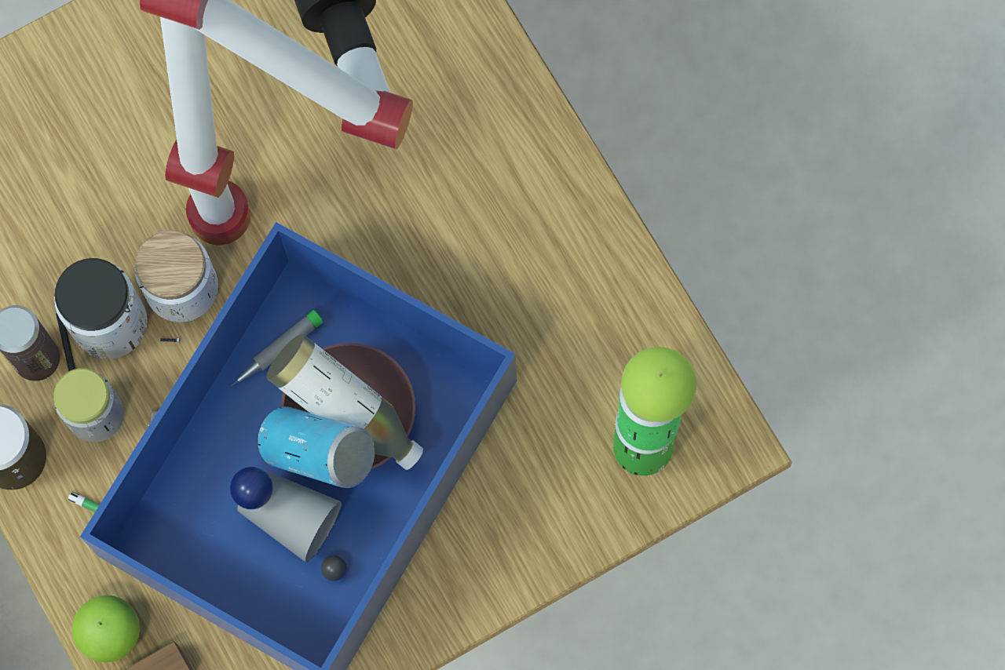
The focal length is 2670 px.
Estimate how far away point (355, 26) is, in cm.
272.4
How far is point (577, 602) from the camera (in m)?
3.56
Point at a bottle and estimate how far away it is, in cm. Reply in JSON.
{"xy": [341, 397], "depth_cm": 283.1}
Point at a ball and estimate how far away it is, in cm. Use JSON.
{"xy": [334, 568], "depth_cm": 288.6}
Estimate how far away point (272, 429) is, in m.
2.85
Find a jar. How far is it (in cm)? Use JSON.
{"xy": [88, 405], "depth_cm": 286.8}
